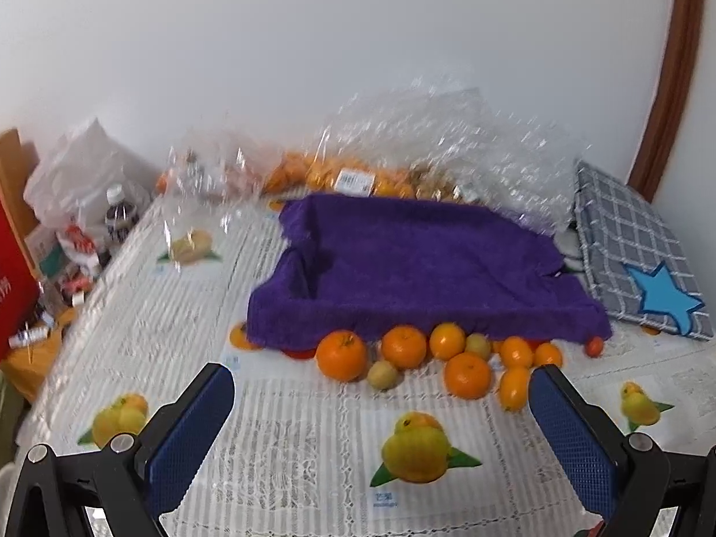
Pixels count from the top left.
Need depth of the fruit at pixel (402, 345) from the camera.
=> 29.7 centimetres
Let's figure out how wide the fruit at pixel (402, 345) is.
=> 3.9 centimetres
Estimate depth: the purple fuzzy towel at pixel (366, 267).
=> 40.3 centimetres
